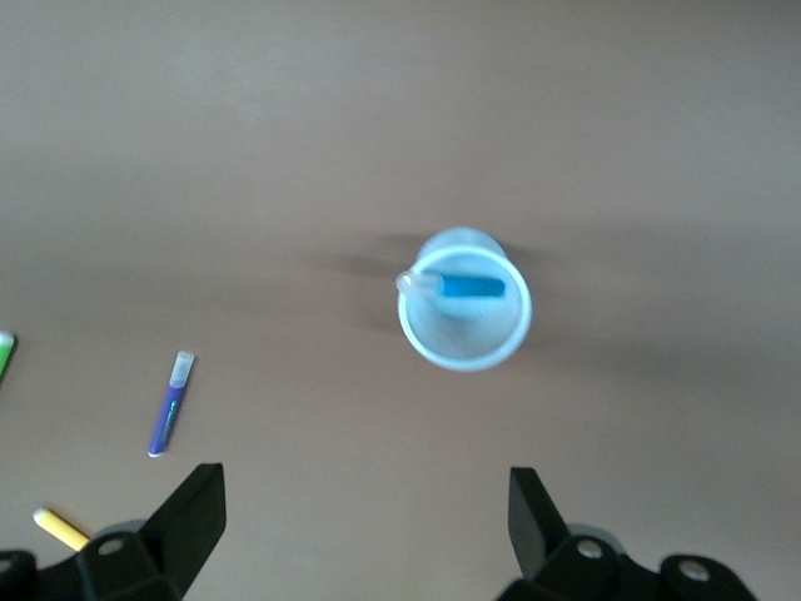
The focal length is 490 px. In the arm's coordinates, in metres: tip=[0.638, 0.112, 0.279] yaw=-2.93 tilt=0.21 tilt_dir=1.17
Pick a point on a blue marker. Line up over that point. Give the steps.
Blue marker: at (177, 388)
Spot straight below the gripper: (426, 279)
Error right in the image: about -0.252 m
Error up in the image: about -0.118 m
Image right, in the arm's axes = (cos(yaw), sin(yaw)) = (cos(-2.93), sin(-2.93)) = (-0.978, -0.210)
Image up, in the arm's axes = (-sin(yaw), cos(yaw)) = (0.210, -0.978)
Move = error right * image right + error up * image up = -0.252 * (-0.978, -0.210) + (-0.118) * (0.210, -0.978) = (0.222, 0.168) m
Goal = tip + move = (0.638, 0.112) + (0.222, 0.168) = (0.860, 0.280) m
Distance to move = sqrt(0.222^2 + 0.168^2) = 0.278 m
Lined up to begin with (within 0.02 m)? 0.278 >= 0.02, so no
